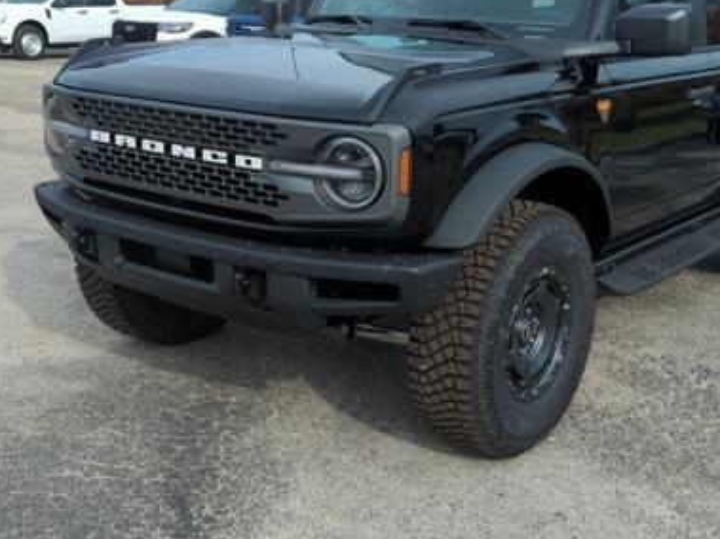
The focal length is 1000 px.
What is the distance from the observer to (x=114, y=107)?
3.46 metres

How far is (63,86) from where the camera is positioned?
370 centimetres

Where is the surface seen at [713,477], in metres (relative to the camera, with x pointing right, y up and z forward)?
(1.21, -0.71, 3.40)

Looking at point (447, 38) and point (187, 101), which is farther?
point (447, 38)

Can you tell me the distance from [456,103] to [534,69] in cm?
58

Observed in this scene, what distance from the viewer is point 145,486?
11.0 feet

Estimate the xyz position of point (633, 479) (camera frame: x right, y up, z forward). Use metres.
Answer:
(0.93, -0.71, 3.38)

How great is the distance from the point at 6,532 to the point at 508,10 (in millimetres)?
2647

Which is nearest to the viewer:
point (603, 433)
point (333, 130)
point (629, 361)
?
point (333, 130)

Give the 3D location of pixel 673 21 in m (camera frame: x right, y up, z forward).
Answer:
(1.14, 0.91, 3.57)

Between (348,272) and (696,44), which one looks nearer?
(348,272)

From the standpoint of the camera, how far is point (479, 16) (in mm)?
4078

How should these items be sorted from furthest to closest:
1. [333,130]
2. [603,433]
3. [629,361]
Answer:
[629,361] > [603,433] > [333,130]

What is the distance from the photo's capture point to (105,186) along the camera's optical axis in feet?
11.9

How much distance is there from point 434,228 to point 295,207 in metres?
0.42

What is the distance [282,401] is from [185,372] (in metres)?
0.52

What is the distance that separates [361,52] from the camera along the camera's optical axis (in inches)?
142

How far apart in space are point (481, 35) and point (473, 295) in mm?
1273

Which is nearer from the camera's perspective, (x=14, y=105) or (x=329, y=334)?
(x=329, y=334)

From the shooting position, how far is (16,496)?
3271 mm

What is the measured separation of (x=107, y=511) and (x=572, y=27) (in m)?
2.43

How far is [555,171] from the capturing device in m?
3.52

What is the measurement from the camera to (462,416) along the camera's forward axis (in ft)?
10.6
